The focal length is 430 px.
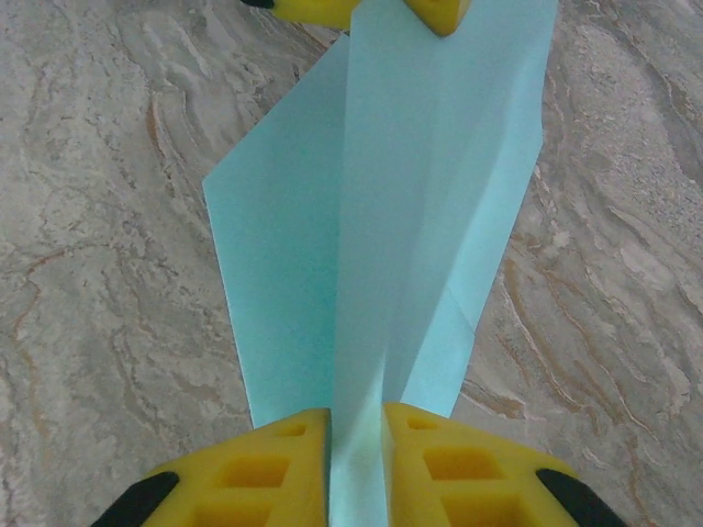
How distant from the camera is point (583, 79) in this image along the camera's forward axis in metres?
0.21

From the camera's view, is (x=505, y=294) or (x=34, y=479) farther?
(x=505, y=294)

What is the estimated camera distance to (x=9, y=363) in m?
0.10

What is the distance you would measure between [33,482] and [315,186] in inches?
4.17

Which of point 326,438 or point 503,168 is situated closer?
point 326,438

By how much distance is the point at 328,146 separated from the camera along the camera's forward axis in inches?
5.92

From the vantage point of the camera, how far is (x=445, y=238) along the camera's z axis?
0.13 metres

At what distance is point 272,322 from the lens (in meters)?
0.12

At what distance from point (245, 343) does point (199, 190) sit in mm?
51

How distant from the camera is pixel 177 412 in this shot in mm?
106

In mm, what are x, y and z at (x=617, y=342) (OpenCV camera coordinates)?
(92, 27, 148)

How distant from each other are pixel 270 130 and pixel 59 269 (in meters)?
0.08

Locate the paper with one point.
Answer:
(428,198)

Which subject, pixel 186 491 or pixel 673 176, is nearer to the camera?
pixel 186 491

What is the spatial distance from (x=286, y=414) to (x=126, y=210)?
0.07 m

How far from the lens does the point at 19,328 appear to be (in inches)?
4.17

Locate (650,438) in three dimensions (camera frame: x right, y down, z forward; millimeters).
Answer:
(94, 55, 135)

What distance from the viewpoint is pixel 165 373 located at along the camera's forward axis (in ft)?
0.36
